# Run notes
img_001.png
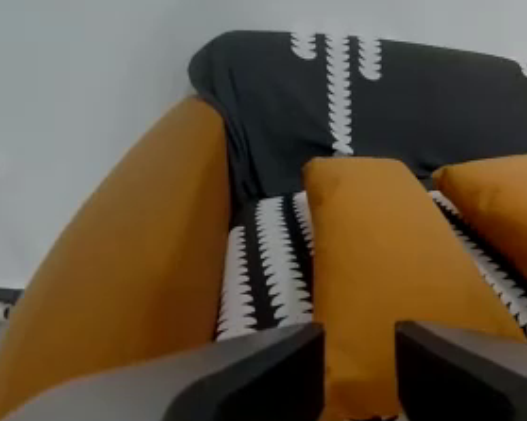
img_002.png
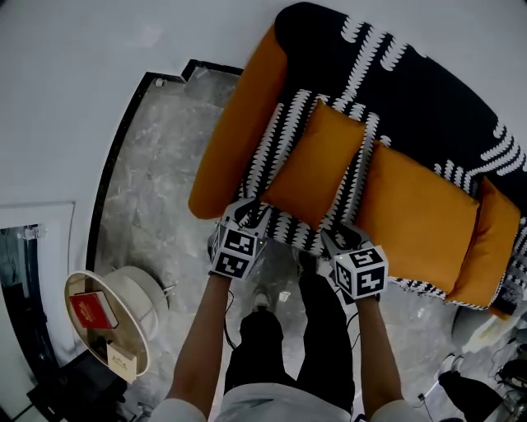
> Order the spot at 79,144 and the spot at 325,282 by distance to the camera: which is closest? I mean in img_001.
the spot at 325,282
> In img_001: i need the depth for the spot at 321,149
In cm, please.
53 cm
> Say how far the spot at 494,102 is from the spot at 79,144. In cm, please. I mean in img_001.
94 cm
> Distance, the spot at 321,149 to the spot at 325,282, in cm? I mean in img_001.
35 cm
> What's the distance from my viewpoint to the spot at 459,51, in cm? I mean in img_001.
49 cm
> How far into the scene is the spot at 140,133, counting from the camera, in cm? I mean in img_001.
59 cm
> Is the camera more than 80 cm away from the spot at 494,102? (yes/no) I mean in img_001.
no
